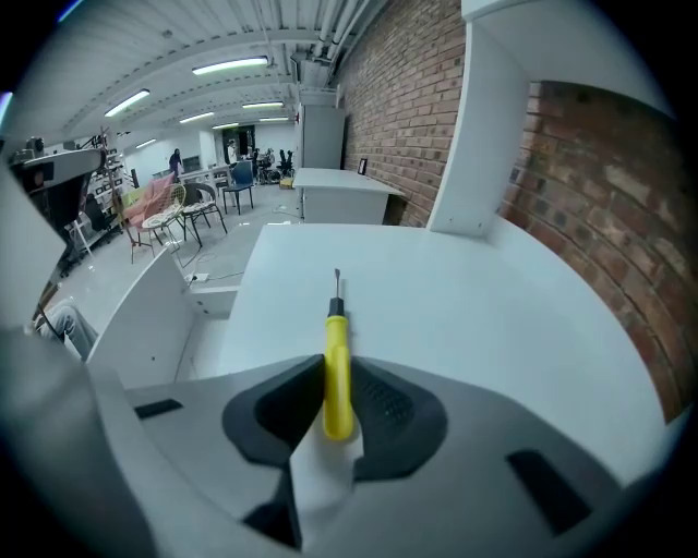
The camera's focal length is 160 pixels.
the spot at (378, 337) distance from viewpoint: 6 inches
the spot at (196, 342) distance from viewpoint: 11 inches
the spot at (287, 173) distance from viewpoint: 163 inches
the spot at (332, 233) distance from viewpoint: 11 inches
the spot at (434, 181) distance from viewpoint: 26 inches
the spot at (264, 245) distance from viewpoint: 10 inches
